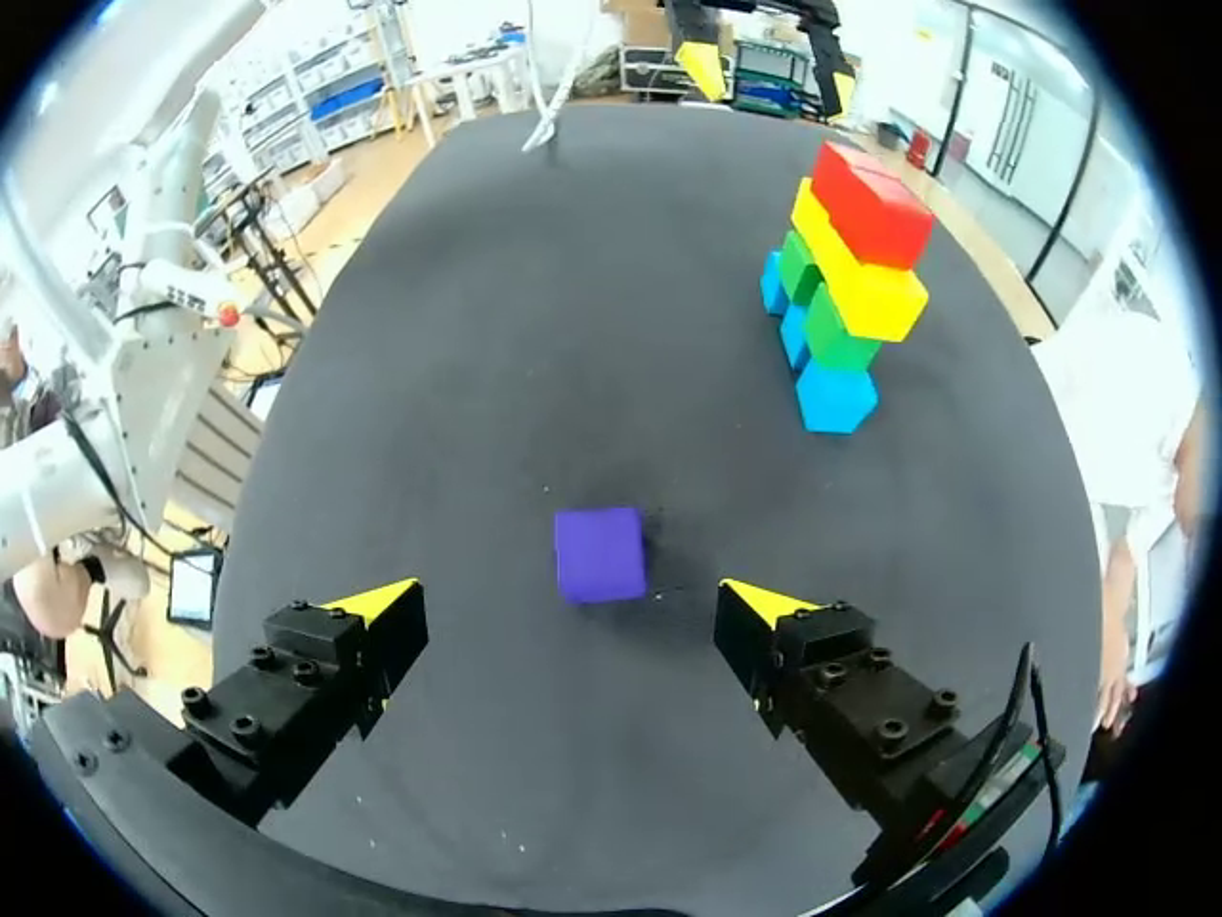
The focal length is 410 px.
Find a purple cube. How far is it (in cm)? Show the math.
Pixel: (600, 543)
Edge pixels: (597, 511), (602, 600)
Size in pixels = sqrt((602 - 597)^2 + (600 - 511)^2) = 89 px
True size: about 3.1 cm
Distance = focal length * true size / size in pixels = 410 * 3.1 / 89 = 14.3 cm
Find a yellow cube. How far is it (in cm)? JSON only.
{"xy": [881, 300], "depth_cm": 11.7}
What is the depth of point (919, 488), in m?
0.16
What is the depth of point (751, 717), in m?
0.12
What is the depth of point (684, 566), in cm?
15.6
